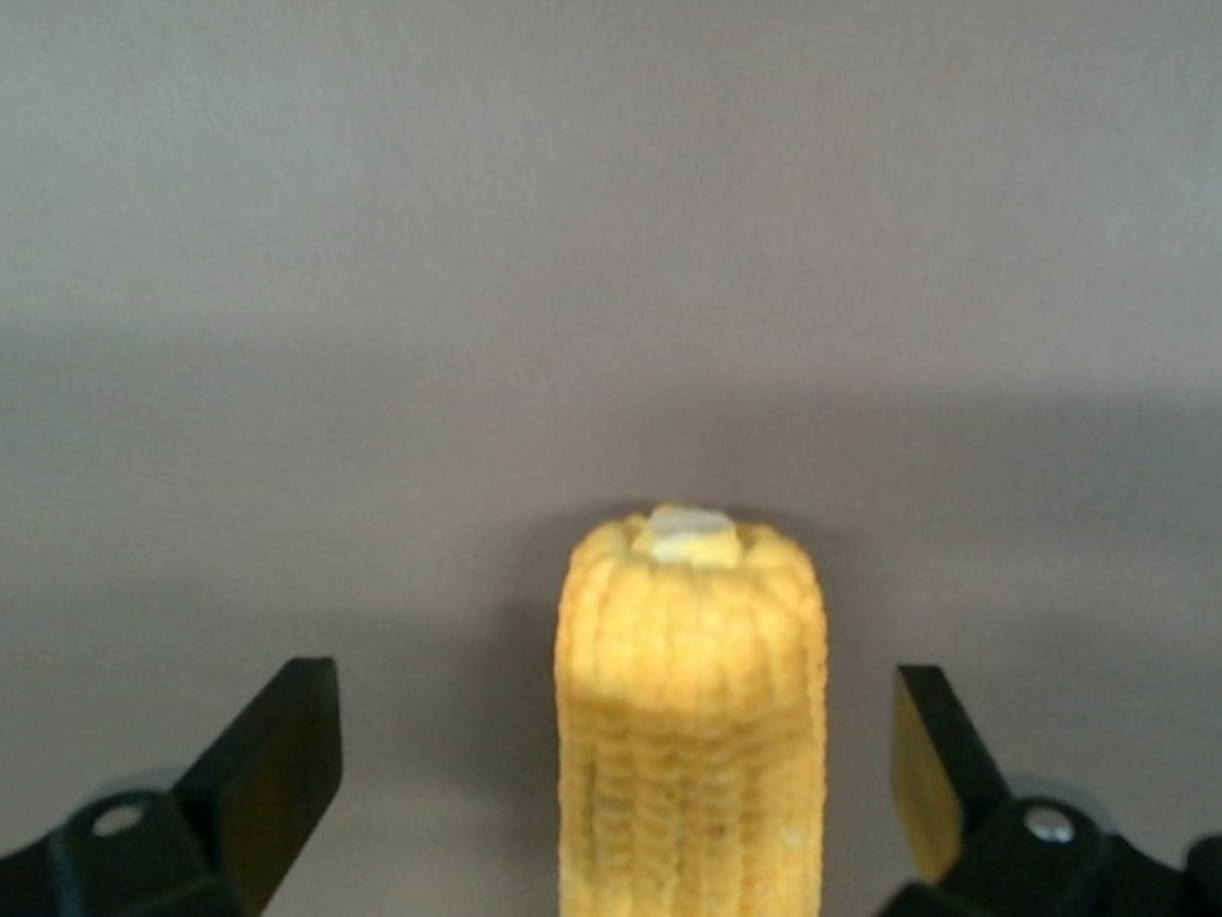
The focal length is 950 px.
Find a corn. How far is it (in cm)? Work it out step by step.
Position in the image: (693, 625)
Edges: (559, 715), (823, 715)
Span in the image = 823 − 559 = 264 px
Real span ≈ 4.8 cm
Distance from the camera = focal length × real span ÷ span in the image = 950 × 4.8 ÷ 264 = 17.3 cm
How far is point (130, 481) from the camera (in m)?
0.199
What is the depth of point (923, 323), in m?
0.195
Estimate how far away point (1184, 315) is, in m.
0.194
